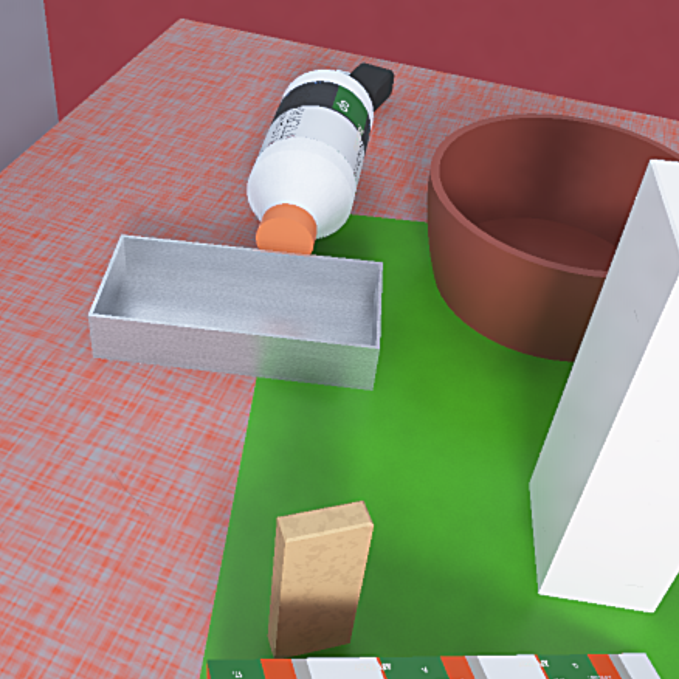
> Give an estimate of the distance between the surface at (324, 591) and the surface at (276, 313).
about 0.184 metres
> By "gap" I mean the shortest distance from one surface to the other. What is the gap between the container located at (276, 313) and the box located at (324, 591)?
about 0.119 metres
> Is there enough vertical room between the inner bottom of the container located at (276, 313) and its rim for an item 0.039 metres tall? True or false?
false
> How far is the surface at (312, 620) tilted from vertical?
about 0°
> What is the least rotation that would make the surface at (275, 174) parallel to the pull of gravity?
about 46°
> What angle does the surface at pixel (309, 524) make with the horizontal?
about 0°
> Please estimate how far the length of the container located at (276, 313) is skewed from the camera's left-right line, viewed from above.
about 3°
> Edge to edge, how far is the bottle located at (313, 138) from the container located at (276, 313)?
about 0.005 metres
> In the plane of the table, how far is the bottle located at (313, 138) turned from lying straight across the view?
about 81°
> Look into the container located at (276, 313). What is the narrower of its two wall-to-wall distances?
about 0.060 metres
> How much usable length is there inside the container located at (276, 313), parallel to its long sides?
about 0.132 metres
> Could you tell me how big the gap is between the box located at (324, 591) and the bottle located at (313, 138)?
about 0.189 metres
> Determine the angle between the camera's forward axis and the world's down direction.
about 47°
